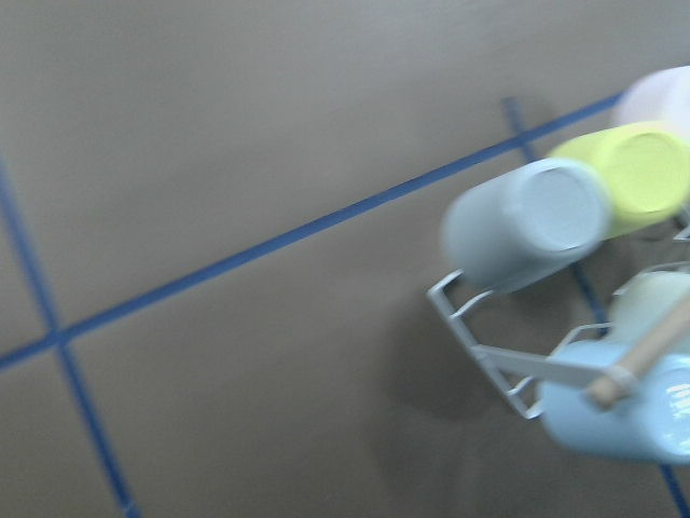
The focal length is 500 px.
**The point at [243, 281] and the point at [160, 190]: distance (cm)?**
approximately 9.6 cm

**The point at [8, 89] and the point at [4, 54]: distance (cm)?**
approximately 2.8 cm

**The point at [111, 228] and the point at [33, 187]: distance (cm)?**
approximately 6.5 cm

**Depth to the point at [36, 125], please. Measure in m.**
approximately 0.382 m

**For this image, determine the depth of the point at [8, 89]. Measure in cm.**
approximately 38.2 cm

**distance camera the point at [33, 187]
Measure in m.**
approximately 0.379 m

